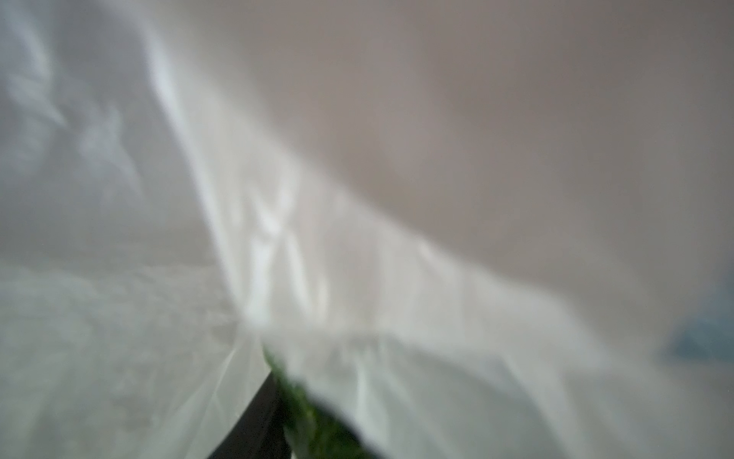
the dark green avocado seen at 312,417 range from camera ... 7.0 cm.
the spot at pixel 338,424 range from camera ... 7.0 cm.
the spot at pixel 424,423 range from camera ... 8.1 cm.
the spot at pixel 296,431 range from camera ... 6.9 cm.
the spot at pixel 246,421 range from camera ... 5.9 cm.
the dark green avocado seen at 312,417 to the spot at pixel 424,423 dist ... 3.7 cm.
